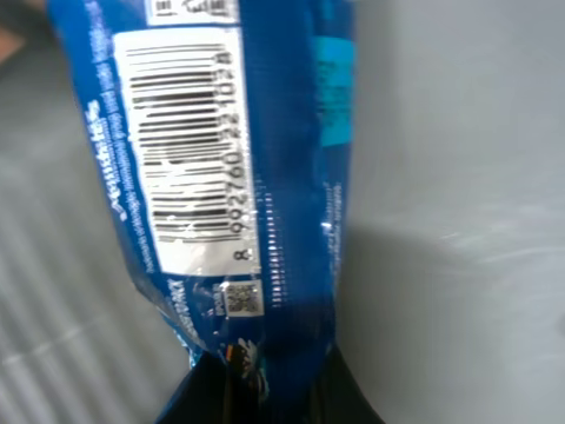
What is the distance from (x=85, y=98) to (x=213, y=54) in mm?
25

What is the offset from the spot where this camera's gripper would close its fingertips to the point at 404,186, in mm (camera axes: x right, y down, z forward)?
(39, -41, 15)

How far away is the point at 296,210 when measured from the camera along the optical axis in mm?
71

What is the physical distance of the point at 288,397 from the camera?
0.213 ft

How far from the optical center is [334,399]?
0.06 meters

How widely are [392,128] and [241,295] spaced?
0.07 metres

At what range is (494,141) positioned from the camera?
0.10m

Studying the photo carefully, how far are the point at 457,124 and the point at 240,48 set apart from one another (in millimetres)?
70

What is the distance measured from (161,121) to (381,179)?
68 mm

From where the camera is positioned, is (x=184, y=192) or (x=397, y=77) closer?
(x=184, y=192)

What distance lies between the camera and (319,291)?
2.91 inches

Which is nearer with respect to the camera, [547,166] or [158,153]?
[158,153]

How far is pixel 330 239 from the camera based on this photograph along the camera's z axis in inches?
2.97

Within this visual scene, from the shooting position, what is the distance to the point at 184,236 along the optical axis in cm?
6.9

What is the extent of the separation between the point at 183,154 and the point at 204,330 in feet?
0.11

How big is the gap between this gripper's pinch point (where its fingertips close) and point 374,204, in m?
0.05

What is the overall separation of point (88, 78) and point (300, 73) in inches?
1.43

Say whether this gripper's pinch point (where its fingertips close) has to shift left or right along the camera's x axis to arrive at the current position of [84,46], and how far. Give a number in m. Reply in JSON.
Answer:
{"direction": "left", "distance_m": 0.029}

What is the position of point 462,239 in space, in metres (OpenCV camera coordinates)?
(0.051, 0.008, 0.111)

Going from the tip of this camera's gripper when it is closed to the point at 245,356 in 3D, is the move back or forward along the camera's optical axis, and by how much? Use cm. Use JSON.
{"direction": "back", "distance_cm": 2.4}

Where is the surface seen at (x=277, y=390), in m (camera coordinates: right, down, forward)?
(-0.001, 0.031, 0.066)

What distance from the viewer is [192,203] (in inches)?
2.66

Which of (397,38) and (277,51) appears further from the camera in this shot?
(397,38)

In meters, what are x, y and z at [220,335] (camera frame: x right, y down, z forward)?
(-0.012, 0.023, 0.072)

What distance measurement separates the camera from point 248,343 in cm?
7.1
